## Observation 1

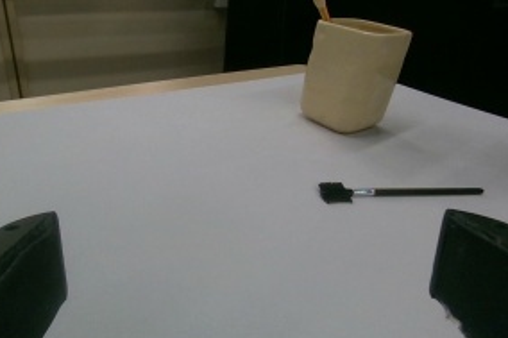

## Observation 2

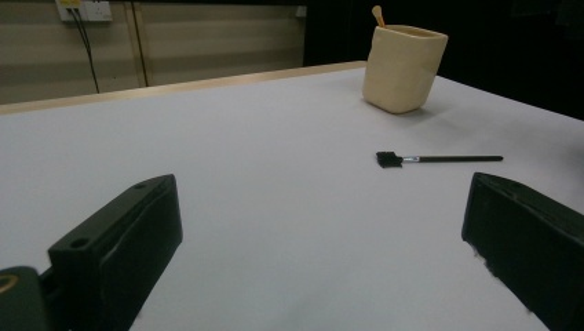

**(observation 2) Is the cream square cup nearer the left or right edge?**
Right

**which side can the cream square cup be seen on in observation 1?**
Right

